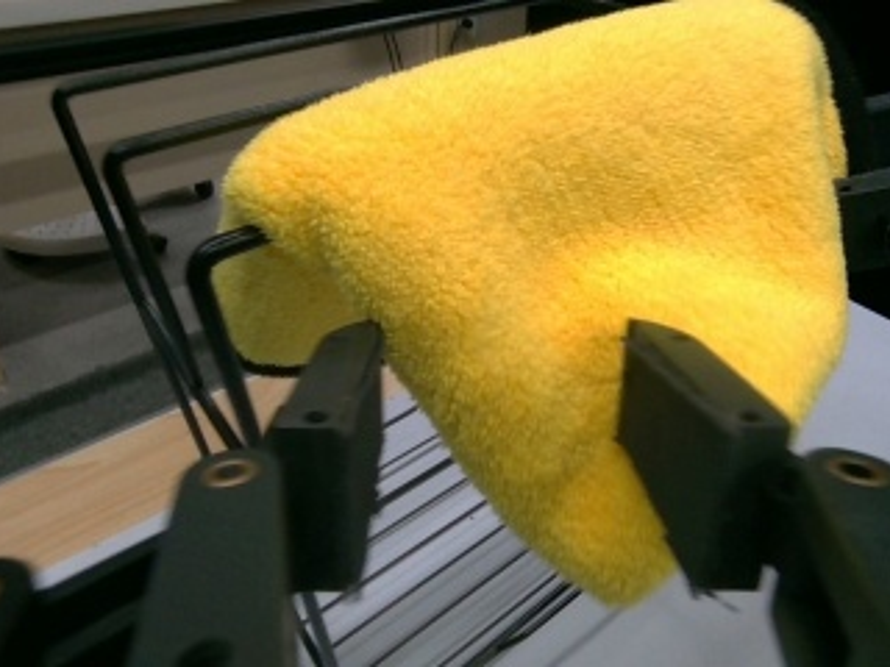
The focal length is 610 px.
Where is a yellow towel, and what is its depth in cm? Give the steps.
Location: (563, 184)
Edges: (373, 84), (817, 390)
Size in the image = √((817 - 373)² + (390 - 84)²) = 539 px
True size ≈ 11.5 cm
Distance from the camera = focal length · true size / size in the image = 610 · 11.5 / 539 = 13.0 cm
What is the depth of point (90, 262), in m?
1.655
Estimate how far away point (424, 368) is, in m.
0.122
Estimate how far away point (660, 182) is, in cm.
13.2
